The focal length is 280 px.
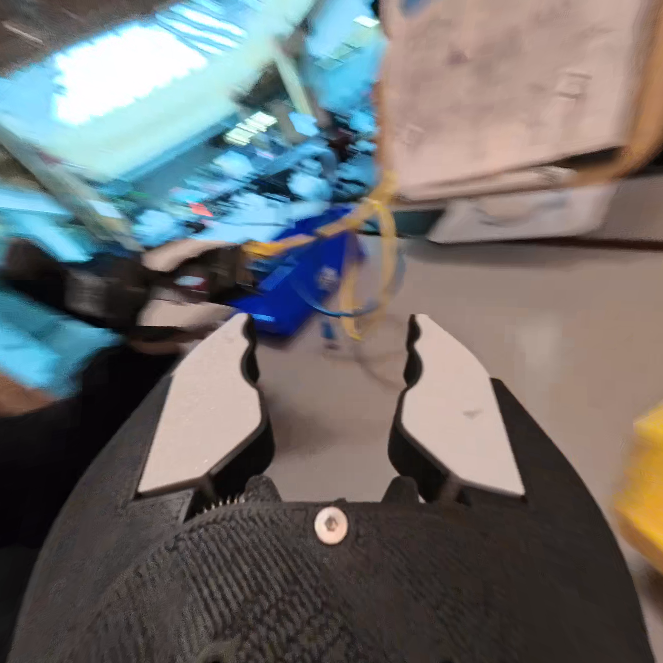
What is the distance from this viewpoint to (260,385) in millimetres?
85

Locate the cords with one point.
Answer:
(351, 294)

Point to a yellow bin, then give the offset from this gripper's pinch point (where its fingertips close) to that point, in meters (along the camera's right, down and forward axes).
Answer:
(642, 481), offset (0.141, 0.076, -0.018)

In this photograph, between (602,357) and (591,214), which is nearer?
(602,357)

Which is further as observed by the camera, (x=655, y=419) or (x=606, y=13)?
(x=606, y=13)

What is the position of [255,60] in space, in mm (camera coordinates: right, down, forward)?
(-1207, -4295, 4410)

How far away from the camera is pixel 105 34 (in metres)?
3.589

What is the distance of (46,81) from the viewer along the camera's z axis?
11.449 ft

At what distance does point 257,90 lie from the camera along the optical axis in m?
4.567

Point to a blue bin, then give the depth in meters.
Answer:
[297, 297], 0.481 meters

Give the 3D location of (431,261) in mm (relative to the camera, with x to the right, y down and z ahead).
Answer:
(170, -119, 473)

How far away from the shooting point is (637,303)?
264 millimetres

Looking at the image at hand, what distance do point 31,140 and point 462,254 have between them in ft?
18.546

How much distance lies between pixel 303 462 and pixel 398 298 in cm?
27.2

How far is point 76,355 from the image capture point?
159.46 inches

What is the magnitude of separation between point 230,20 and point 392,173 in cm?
588.8

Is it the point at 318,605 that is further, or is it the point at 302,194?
the point at 302,194

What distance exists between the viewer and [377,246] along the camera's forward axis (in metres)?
0.611

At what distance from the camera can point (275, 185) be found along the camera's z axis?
418.2cm

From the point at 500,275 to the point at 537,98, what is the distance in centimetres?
19.1
